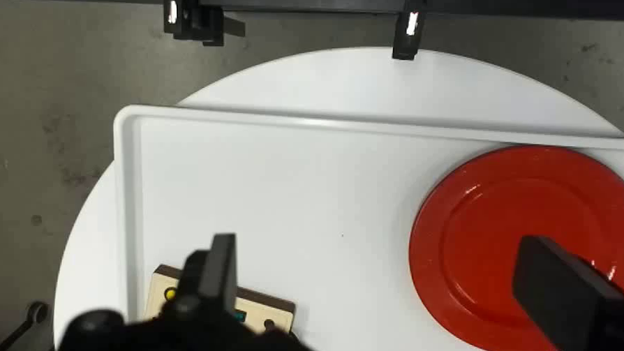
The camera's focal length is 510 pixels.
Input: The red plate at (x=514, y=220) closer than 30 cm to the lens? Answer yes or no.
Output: no
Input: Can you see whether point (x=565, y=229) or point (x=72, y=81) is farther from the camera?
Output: point (x=72, y=81)
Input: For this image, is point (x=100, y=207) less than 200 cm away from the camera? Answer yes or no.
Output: yes
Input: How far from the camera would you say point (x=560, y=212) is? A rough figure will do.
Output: 62 cm
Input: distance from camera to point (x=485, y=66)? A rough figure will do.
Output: 60 cm
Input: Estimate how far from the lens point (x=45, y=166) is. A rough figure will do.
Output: 160 cm
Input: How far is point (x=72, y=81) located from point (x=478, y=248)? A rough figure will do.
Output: 134 cm
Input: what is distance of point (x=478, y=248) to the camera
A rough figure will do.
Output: 64 cm
